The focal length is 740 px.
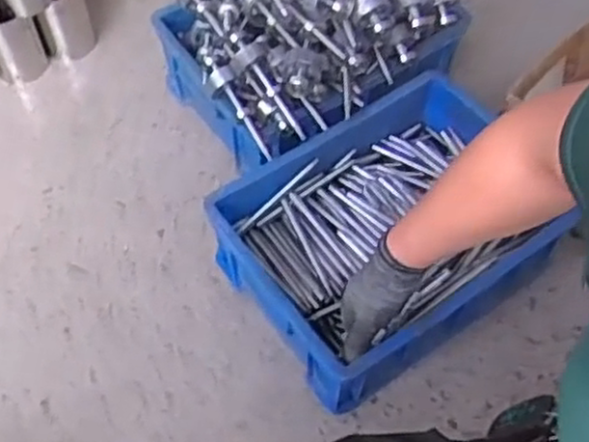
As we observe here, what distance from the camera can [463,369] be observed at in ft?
3.17

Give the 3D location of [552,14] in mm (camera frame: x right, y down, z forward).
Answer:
(477, -381, 1379)

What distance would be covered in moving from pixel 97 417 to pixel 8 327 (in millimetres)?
183

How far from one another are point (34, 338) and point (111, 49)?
569mm

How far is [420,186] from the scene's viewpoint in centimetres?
102.2

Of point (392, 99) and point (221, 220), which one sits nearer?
point (221, 220)

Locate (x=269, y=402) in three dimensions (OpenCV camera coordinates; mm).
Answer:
(-32, 230, 931)

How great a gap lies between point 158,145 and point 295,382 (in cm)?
43.8

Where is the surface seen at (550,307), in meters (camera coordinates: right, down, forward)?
(0.349, 0.118, 1.015)

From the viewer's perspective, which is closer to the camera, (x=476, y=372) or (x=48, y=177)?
(x=476, y=372)

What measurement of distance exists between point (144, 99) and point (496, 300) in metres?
0.62

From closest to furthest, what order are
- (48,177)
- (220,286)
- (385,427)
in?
(385,427) < (220,286) < (48,177)

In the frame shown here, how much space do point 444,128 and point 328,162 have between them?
188 mm

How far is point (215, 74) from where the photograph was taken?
963 millimetres

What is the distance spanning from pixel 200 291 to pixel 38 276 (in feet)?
0.77

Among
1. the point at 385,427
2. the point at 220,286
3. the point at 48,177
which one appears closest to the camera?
the point at 385,427

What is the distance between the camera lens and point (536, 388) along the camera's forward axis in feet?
3.12

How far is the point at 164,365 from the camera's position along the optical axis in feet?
3.15

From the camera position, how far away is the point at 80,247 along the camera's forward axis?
3.466ft

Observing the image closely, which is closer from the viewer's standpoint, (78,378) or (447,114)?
(78,378)

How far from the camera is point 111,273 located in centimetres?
103.0

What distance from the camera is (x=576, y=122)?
49.4 cm

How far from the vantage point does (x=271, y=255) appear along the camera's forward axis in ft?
3.15
